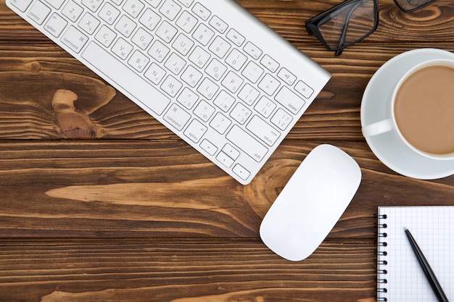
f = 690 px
<question>What's your best estimate of how long the keyboard key located at (126, 79) is?</question>
<answer>0.09 metres</answer>
<question>Let me know the length of the shift key located at (246, 143).</question>
<answer>0.04 metres</answer>
<question>length the white wireless mouse located at (311, 203) please</question>
<answer>0.11 metres</answer>
<question>How wide is the white wireless mouse located at (311, 203) from the gripper's point of view?</question>
<answer>0.06 metres</answer>
